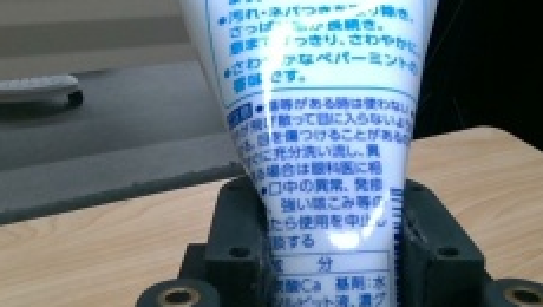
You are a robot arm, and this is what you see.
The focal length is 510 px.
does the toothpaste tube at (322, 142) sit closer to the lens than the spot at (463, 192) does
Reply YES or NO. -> YES
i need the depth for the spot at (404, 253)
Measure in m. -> 0.088m
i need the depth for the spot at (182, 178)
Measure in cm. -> 143.5cm
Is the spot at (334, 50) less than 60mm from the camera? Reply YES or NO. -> NO
